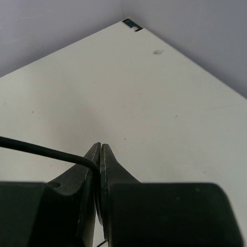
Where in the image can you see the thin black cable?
(6, 143)

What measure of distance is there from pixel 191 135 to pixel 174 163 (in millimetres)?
80

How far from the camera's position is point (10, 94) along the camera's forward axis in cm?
64.6

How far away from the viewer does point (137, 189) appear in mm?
33

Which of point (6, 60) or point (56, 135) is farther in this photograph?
point (6, 60)

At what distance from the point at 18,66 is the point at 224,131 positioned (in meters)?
0.736

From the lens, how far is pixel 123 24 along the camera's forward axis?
2.629 feet

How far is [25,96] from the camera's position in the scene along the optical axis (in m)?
0.631

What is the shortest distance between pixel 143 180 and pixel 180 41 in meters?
0.459

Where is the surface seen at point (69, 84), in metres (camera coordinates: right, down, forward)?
(-0.172, -0.126, 0.636)

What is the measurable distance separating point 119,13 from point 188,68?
424mm

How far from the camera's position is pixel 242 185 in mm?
397

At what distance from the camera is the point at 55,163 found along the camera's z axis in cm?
47.4

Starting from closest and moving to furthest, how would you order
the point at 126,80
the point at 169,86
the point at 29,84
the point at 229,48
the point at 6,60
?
the point at 229,48, the point at 169,86, the point at 126,80, the point at 29,84, the point at 6,60

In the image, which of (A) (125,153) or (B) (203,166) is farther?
(A) (125,153)

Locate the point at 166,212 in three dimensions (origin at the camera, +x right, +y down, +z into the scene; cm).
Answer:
(0.6, 1.4, 3.1)

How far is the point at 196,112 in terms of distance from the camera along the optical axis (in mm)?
509

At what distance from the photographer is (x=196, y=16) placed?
545 mm
